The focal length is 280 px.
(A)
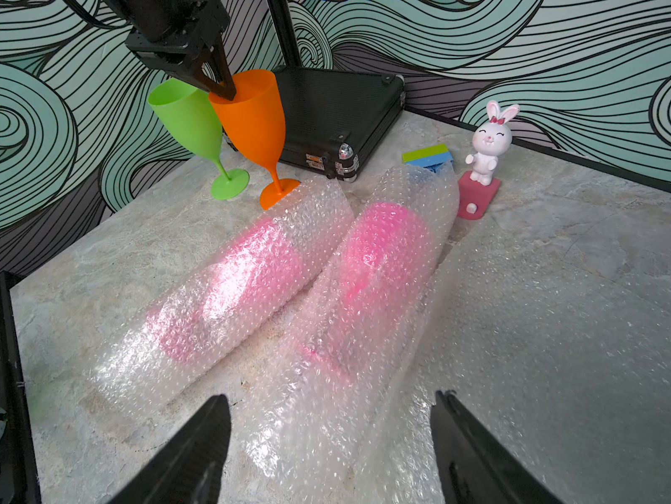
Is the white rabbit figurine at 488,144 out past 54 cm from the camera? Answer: no
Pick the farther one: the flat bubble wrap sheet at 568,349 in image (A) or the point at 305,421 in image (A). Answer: the flat bubble wrap sheet at 568,349 in image (A)
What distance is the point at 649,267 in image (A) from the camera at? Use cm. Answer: 31.8 cm
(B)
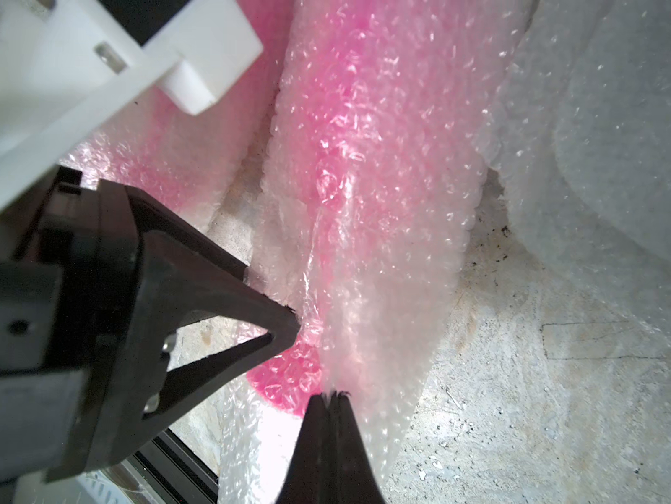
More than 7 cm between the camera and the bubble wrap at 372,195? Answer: yes
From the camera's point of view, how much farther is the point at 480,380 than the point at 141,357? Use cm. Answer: 8.8 cm
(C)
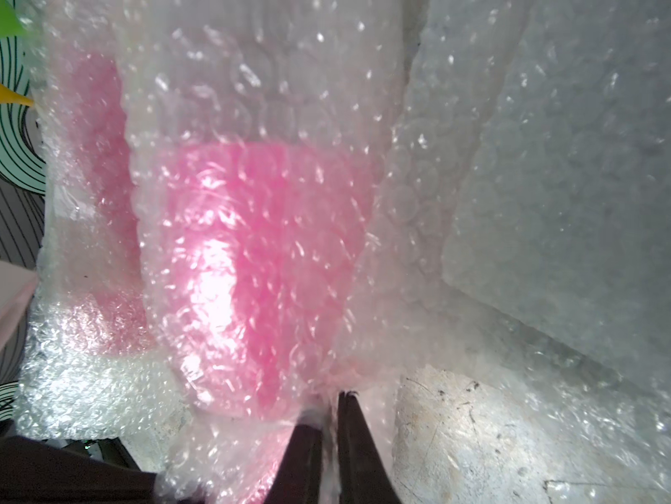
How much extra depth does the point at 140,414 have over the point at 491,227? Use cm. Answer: 8.0 cm
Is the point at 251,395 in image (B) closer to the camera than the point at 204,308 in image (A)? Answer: yes
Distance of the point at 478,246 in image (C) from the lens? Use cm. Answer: 11.7 cm
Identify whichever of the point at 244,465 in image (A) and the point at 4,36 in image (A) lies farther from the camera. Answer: the point at 4,36 in image (A)
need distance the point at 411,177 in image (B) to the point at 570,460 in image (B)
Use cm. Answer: 17.0 cm
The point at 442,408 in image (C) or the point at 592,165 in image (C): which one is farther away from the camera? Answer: the point at 442,408 in image (C)
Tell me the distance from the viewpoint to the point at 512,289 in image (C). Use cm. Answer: 11.4 cm
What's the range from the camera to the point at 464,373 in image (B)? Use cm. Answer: 17.3 cm
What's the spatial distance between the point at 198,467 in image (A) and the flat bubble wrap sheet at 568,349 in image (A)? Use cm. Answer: 33.1 cm
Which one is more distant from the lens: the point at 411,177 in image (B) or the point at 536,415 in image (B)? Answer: the point at 536,415 in image (B)
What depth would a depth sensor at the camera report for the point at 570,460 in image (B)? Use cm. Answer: 16.1 cm
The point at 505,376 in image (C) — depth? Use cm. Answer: 11.8 cm
